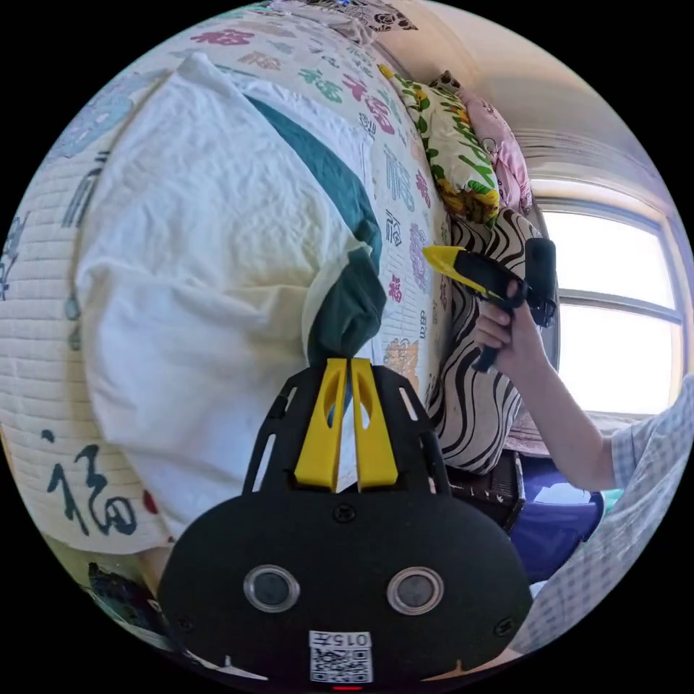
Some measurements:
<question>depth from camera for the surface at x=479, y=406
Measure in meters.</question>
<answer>0.554 m</answer>
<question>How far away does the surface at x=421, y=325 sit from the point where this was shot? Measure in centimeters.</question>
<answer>48.3 cm</answer>
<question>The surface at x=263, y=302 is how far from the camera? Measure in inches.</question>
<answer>6.3 in</answer>
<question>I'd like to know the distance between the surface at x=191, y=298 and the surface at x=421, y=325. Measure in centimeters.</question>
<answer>46.7 cm</answer>
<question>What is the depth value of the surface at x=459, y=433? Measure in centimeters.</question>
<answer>56.3 cm</answer>
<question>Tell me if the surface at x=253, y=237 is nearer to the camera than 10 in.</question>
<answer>yes</answer>
